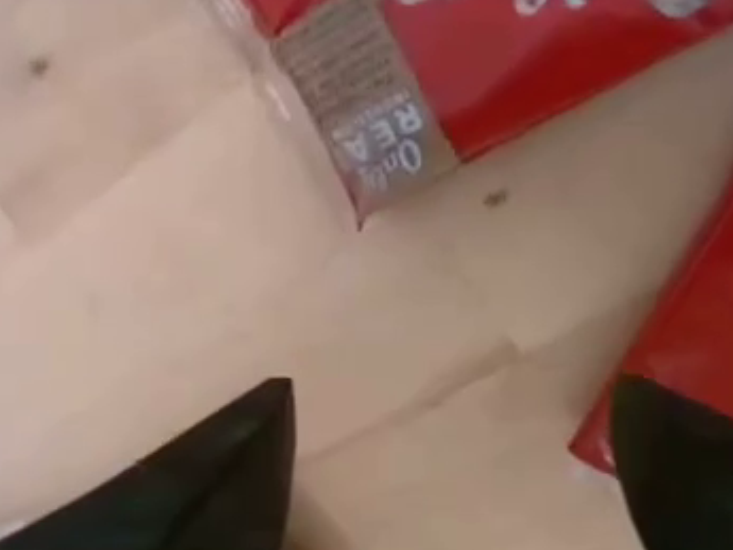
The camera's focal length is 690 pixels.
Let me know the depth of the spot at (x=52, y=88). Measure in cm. Approximately 17.2 centimetres
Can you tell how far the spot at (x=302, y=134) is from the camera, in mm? Approximately 164 millimetres
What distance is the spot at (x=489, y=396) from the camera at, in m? Approximately 0.174 metres
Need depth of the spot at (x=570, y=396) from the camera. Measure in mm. Approximately 169 millimetres
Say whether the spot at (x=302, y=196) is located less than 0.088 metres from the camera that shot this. No
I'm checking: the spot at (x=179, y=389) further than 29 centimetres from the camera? No
